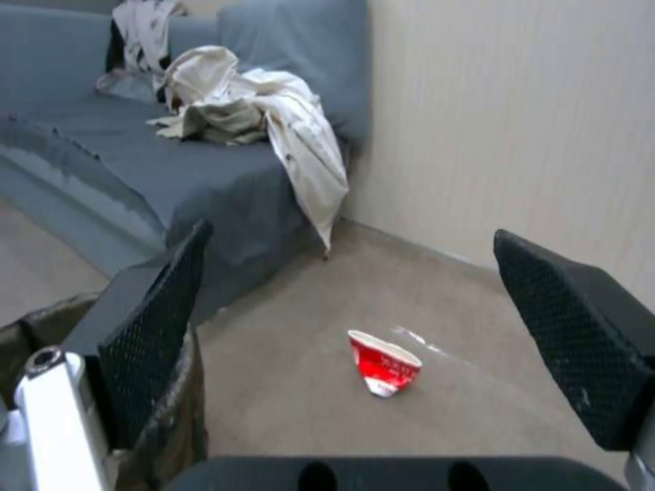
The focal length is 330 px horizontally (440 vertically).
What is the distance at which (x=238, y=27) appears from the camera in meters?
1.261

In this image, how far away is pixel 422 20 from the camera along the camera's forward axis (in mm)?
1055

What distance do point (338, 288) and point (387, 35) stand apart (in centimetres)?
66.2

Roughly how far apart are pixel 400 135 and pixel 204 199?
0.726 metres

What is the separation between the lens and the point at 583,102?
2.931ft

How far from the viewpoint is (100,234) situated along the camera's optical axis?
3.054 ft

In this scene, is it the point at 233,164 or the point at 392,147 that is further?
the point at 392,147

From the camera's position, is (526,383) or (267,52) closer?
(526,383)

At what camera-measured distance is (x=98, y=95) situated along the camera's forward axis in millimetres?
1526

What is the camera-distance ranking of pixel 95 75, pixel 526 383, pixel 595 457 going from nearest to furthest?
1. pixel 595 457
2. pixel 526 383
3. pixel 95 75

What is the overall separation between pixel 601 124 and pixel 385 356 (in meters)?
0.767

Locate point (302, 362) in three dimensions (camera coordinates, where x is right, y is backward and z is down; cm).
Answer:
(-5.9, -77.3, 20.0)

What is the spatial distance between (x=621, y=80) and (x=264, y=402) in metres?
1.055

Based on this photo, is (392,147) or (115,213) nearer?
(115,213)

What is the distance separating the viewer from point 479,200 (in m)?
1.097

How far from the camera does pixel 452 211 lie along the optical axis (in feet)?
3.780

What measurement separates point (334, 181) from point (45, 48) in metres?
1.411

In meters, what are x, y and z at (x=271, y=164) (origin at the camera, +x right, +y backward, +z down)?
(-0.155, -0.907, -0.169)

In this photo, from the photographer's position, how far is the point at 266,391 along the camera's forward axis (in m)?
0.707

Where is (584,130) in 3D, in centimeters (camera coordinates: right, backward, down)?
(70.2, -90.6, -24.1)

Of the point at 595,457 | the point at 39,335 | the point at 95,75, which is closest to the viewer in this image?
the point at 39,335

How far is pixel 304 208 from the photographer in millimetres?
998

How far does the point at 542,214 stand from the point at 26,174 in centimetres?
174.8
